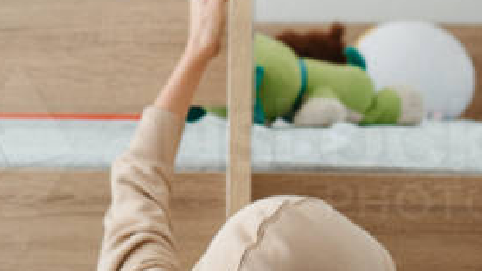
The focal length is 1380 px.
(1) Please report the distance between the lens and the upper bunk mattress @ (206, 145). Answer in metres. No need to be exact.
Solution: about 2.03 metres
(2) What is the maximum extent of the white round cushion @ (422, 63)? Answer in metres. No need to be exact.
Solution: about 0.22 metres
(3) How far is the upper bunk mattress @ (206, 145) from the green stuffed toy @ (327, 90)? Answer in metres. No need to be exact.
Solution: about 0.35 metres
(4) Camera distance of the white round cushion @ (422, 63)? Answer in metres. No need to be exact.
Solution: about 2.47 metres
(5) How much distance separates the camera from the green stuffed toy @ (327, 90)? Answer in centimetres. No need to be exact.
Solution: about 231 centimetres
